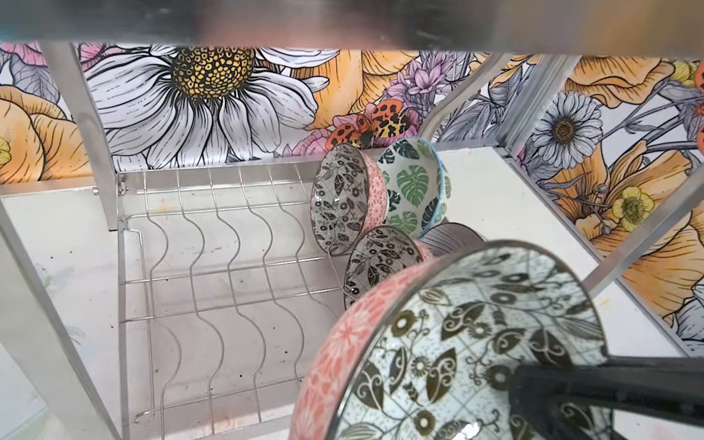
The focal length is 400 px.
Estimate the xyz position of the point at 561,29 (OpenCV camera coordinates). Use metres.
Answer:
(0.066, -0.057, 0.141)

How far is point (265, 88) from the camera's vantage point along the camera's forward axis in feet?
1.78

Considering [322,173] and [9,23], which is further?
[322,173]

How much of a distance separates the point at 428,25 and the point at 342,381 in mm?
94

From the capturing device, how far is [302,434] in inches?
3.48

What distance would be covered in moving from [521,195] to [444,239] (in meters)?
0.33

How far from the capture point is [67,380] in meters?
0.17

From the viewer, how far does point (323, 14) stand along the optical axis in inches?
4.20

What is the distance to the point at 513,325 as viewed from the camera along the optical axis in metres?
0.15

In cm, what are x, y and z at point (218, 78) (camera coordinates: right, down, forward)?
(-17.3, -16.7, 50.6)

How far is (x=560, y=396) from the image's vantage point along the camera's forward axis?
14.4 cm

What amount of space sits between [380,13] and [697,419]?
0.444 feet

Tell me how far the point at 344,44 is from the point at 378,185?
304mm

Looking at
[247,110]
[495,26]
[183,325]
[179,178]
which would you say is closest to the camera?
[495,26]

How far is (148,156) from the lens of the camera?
0.54m

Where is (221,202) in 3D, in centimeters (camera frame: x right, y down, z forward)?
(-15.6, -1.9, 45.9)

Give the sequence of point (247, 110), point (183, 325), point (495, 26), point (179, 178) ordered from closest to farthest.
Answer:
point (495, 26) → point (183, 325) → point (179, 178) → point (247, 110)

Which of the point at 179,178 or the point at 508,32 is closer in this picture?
the point at 508,32

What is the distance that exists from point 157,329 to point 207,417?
0.09 metres

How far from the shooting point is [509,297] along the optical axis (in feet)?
0.48

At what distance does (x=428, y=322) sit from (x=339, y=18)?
97 mm

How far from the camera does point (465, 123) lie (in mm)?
778

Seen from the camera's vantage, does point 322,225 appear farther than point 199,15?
Yes
